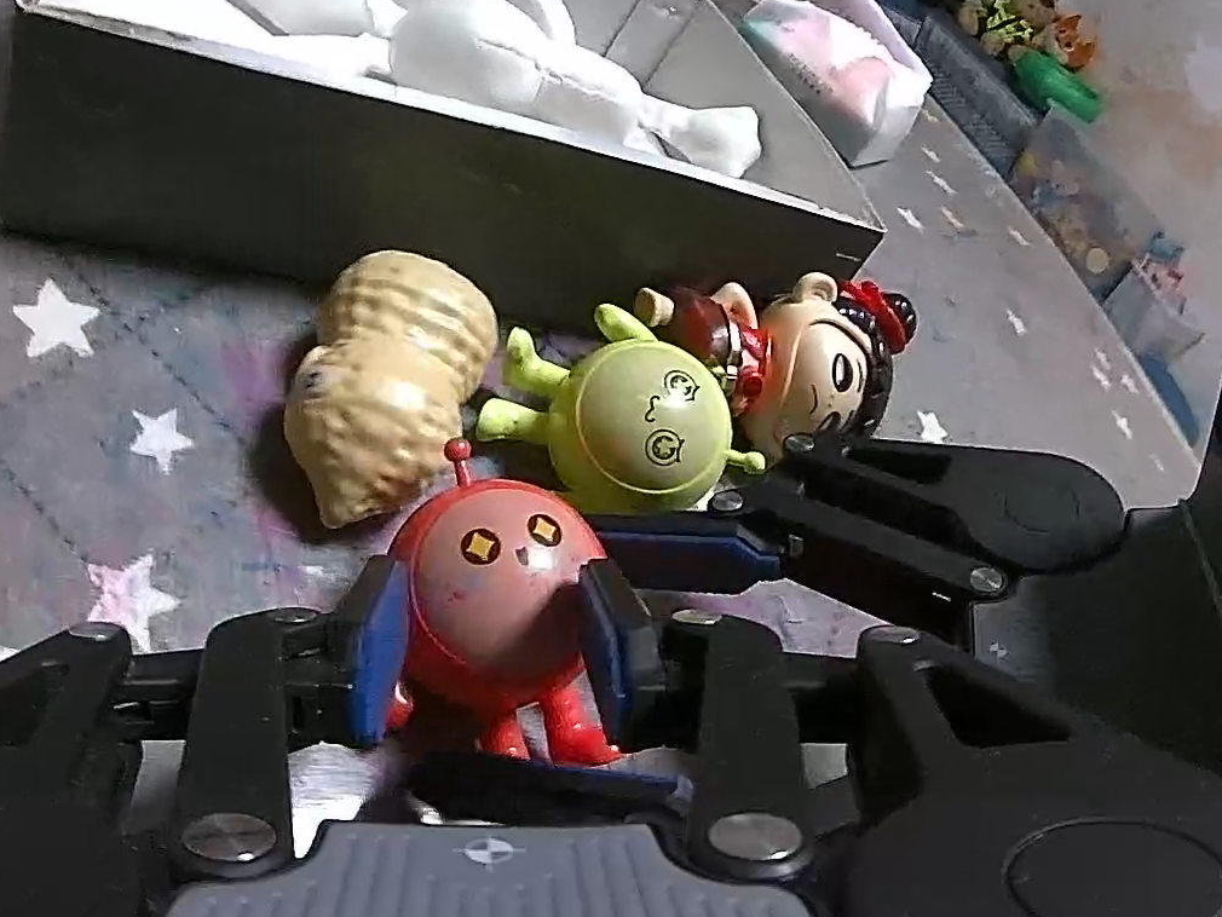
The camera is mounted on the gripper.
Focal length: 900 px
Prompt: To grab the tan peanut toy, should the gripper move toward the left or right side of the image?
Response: left

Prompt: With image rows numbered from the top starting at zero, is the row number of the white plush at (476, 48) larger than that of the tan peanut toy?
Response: no

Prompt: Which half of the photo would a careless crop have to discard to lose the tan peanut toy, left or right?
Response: left

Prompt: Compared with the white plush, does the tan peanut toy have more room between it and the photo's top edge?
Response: yes

